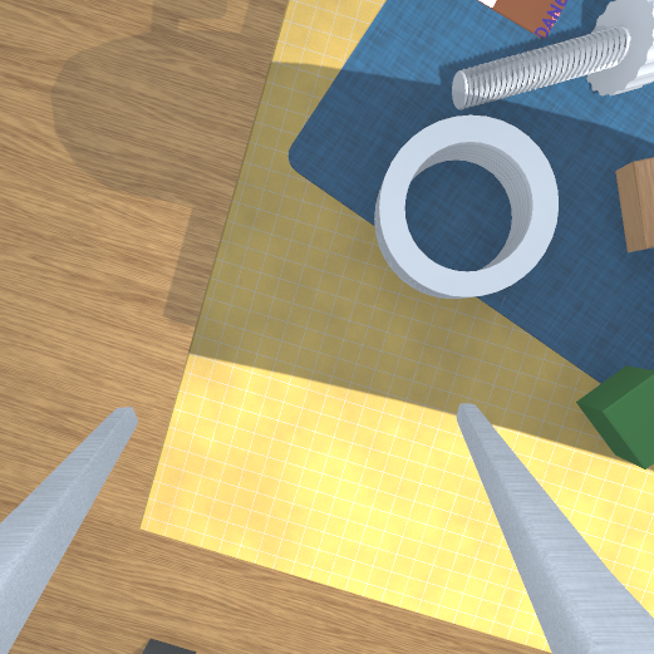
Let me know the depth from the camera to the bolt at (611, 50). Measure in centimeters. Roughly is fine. Roughly 20 centimeters
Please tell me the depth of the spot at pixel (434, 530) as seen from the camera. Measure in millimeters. Roughly 240 millimeters
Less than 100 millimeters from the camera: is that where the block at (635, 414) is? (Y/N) N
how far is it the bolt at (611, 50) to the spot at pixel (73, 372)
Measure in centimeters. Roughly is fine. Roughly 108 centimeters
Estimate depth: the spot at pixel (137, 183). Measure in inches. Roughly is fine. Roughly 34 inches
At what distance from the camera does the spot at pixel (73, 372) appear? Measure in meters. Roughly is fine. Roughly 0.87 meters
